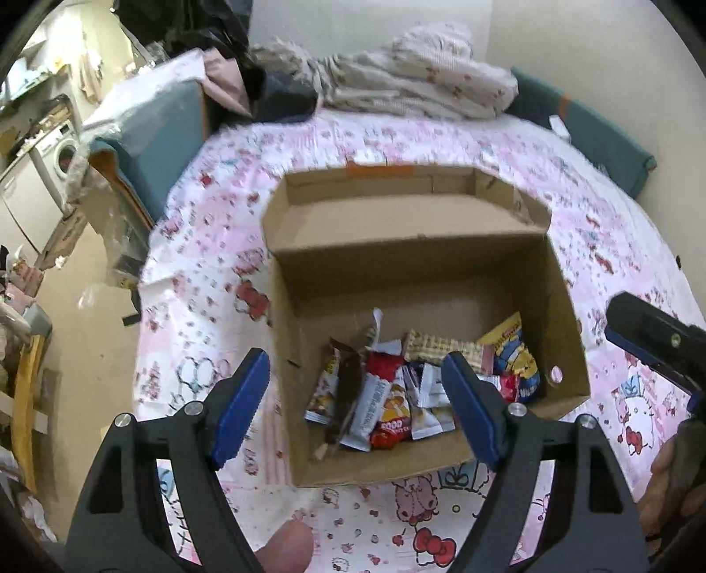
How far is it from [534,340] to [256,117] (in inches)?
34.21

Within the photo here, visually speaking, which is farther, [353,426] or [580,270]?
[580,270]

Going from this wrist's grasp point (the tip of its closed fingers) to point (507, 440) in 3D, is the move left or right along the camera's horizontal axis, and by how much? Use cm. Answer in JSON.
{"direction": "right", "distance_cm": 4.6}

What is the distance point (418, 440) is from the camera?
23.3 cm

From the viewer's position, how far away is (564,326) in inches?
8.64

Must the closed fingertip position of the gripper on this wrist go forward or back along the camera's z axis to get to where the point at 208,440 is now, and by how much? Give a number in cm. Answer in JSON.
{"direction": "back", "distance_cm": 7.0}

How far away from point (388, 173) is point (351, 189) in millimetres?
58

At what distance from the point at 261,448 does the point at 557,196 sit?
76.3 centimetres

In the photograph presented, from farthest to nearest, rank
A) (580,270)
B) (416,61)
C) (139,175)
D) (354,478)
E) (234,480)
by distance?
(416,61), (580,270), (139,175), (234,480), (354,478)

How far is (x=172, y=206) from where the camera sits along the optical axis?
16.90 inches

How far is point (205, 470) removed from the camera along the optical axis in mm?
49

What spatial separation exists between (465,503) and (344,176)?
429mm

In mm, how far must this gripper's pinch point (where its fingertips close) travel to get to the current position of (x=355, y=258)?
118

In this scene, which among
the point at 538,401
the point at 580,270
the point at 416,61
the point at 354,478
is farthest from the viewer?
the point at 416,61

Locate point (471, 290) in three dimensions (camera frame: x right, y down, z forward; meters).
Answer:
(0.145, 0.009, 0.314)

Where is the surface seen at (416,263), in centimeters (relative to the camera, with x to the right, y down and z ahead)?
(6.0, -1.9, 25.7)

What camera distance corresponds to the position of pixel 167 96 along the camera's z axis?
38.1 cm

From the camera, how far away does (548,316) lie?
0.802ft

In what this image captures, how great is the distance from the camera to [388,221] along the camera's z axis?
0.252 meters

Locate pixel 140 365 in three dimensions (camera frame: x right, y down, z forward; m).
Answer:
(-0.307, 0.119, 0.286)

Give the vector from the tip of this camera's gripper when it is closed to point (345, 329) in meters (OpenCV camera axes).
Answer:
(-0.010, 0.016, 0.160)

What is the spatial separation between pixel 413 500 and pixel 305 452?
0.125 m

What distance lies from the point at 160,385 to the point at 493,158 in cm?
81.7

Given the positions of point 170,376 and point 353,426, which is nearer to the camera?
point 353,426

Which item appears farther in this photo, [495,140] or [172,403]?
[495,140]

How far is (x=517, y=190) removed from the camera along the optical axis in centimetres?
28.6

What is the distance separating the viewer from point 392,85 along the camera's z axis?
72.8 centimetres
